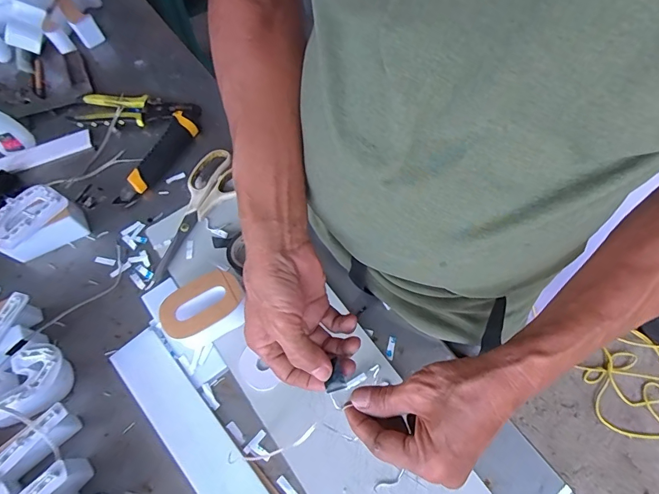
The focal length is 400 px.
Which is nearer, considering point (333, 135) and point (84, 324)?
point (333, 135)

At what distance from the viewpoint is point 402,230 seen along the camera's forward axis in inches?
11.52

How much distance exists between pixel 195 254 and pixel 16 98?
1.323ft

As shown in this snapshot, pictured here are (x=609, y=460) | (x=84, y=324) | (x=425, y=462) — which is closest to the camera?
(x=425, y=462)

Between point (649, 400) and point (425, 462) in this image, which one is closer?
point (425, 462)

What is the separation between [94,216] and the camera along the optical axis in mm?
555

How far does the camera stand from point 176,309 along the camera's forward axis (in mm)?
435

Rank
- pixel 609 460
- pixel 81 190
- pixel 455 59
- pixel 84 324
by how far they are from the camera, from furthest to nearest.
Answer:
pixel 609 460 → pixel 81 190 → pixel 84 324 → pixel 455 59

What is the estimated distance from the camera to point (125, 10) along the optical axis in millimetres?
767

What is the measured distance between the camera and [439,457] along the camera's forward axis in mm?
260

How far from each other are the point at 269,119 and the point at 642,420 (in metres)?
1.279

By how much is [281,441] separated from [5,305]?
0.320m

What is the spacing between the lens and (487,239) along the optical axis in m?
0.264

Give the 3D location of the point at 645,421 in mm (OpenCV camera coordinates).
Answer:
(868, 479, 1027)

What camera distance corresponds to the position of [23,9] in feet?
2.211

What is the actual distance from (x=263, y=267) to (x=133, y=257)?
0.269m

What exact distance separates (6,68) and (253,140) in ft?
1.970

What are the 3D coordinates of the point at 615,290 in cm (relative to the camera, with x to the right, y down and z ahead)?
(20.2, 3.1, 26.6)

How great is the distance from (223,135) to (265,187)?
1.018ft

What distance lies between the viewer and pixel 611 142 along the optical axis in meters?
0.204

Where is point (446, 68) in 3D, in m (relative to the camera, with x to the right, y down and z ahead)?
(0.067, -0.102, 0.224)

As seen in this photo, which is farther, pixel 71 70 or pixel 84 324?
pixel 71 70

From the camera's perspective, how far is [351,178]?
28.9 cm
